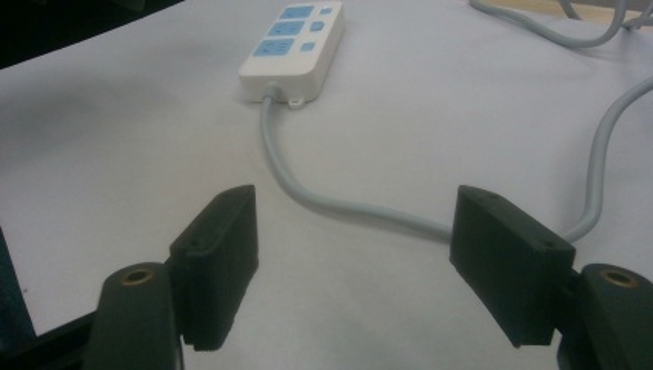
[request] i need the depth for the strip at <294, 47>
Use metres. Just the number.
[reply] 0.30
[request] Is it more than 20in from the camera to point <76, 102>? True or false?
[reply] False
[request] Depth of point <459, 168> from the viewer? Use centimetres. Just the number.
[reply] 22
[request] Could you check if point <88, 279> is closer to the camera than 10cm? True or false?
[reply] False
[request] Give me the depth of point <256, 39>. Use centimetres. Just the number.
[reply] 39
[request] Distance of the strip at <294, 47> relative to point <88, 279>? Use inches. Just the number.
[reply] 9
